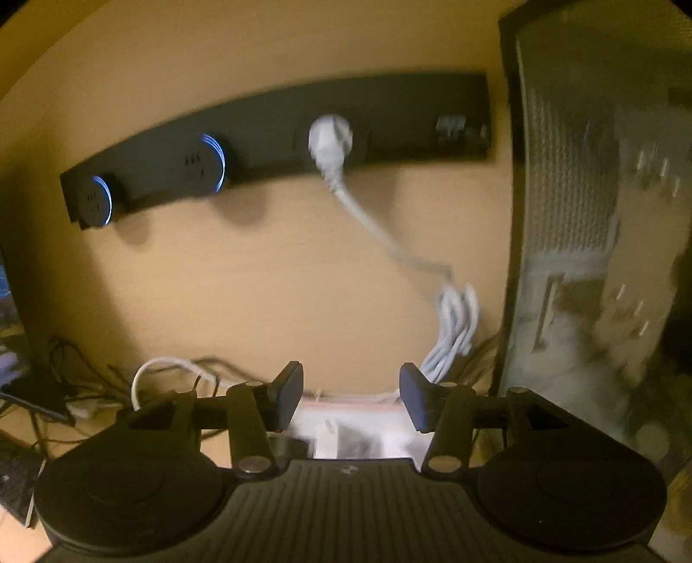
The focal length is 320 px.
Judging by depth only, is pixel (325, 157) nearer to the viewer than the pink box located at (346, 412)?
[A] No
[B] Yes
Answer:
B
Judging by depth only, is the white plug located at (331, 139) nearer to the viewer than pixel (509, 231)?
[A] Yes
[B] No
Answer:
A
Judging by depth only, is pixel (559, 475) nearer to the viewer than pixel (220, 162)?
[A] Yes
[B] No
Answer:
A
Judging by depth only, is pixel (162, 390) nearer to the viewer than the computer tower located at (597, 243)?
[A] Yes
[B] No
Answer:
B
Determine the distance from the white plug located at (331, 139) to the computer tower located at (597, 243).
[A] 0.239 meters
[B] 0.492 meters
Answer:
A
Distance from camera to the black socket bar located at (268, 147): does it exceed 0.4 meters?
[A] No
[B] Yes
Answer:
A
Pixel (197, 111) — depth?
[A] 0.383 meters
[B] 0.593 meters
[C] 0.918 meters
[D] 0.247 meters
Answer:
D
Find the real distance, not the image one, between the black socket bar located at (268, 147) and the pink box located at (346, 412).
[A] 0.584 meters
[B] 1.196 meters
[C] 0.286 meters
Answer:
C
